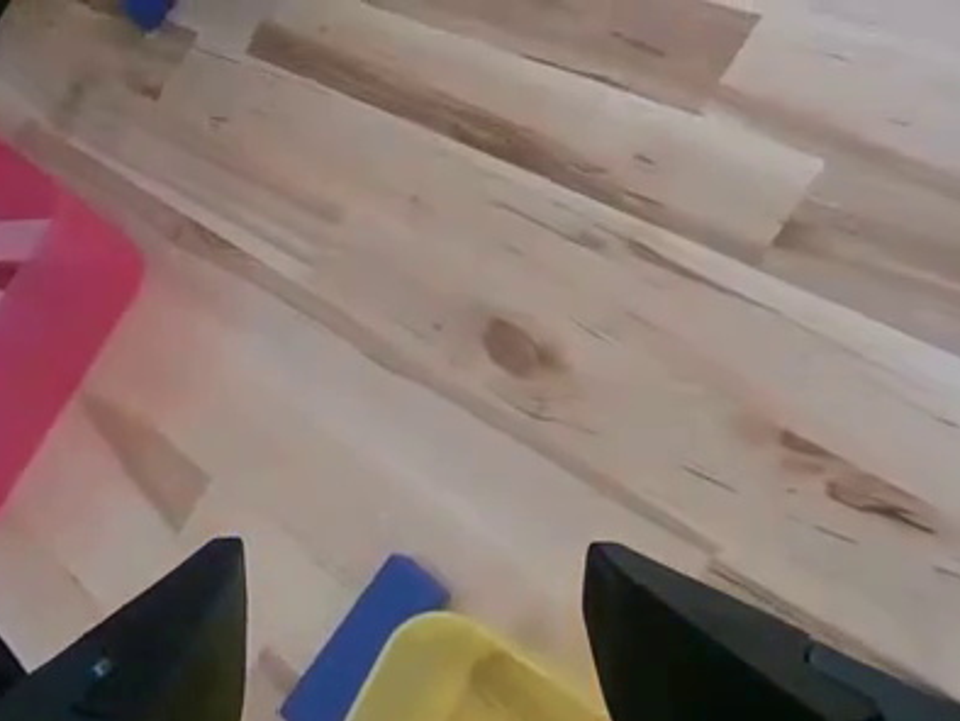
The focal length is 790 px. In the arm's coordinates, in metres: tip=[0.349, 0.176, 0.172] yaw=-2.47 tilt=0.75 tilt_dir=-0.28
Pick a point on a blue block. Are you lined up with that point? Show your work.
Blue block: pixel (400, 595)
Spot straight below the gripper: (659, 603)
Offset right in the picture ≈ -0.089 m
Offset up in the picture ≈ 0.004 m
Picture right, in the arm's axes = (cos(yaw), sin(yaw)) = (cos(-2.47), sin(-2.47)) = (-0.783, -0.622)
Picture up, in the arm's axes = (-sin(yaw), cos(yaw)) = (0.622, -0.783)
Move = offset right × picture right + offset up × picture up = -0.089 × (-0.783, -0.622) + 0.004 × (0.622, -0.783) = (0.072, 0.052) m
Target = tip + move = (0.349, 0.176) + (0.072, 0.052) = (0.421, 0.228) m
Length of the move = √(0.072² + 0.052²) = 0.089 m
Lined up (within 0.02 m)? 0.089 ≥ 0.02, so no
